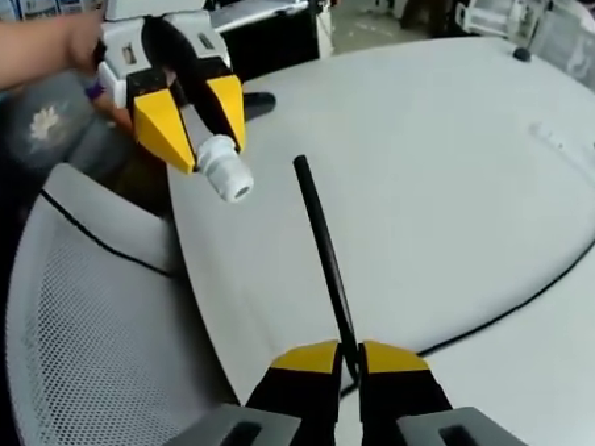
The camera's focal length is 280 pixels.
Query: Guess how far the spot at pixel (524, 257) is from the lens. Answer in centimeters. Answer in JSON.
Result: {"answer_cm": 23.3}
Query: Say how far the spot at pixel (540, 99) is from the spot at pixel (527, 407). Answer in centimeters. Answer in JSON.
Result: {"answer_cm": 64.6}
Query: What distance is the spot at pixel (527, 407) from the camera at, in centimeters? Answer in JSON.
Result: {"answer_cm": 14.5}
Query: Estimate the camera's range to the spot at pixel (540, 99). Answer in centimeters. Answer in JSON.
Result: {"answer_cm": 41.7}
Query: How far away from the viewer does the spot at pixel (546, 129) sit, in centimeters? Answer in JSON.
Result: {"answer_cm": 35.2}
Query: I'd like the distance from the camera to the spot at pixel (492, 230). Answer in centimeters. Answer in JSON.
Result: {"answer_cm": 26.1}
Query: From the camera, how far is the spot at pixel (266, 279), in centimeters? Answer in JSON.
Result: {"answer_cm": 27.1}
